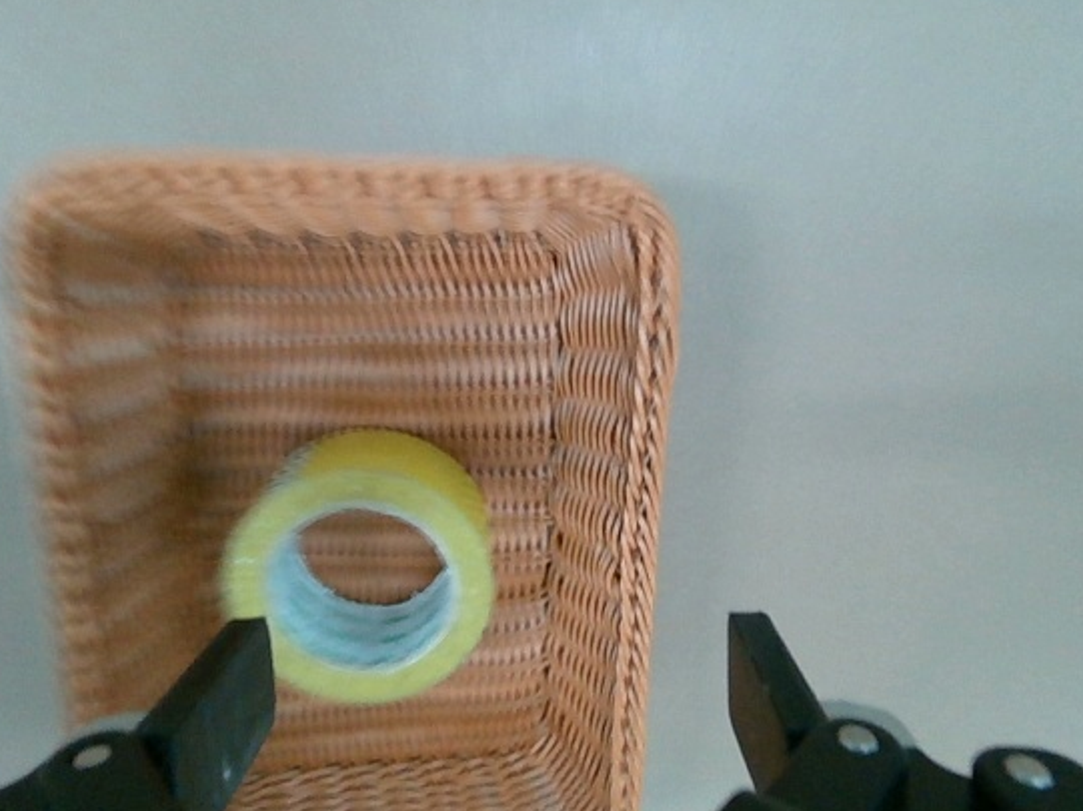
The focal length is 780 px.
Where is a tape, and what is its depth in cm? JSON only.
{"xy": [349, 651], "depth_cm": 34.0}
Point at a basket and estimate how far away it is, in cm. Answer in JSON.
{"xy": [219, 311], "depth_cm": 33.5}
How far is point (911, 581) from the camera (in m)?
0.407
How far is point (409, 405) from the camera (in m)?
0.354
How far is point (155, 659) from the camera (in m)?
0.344
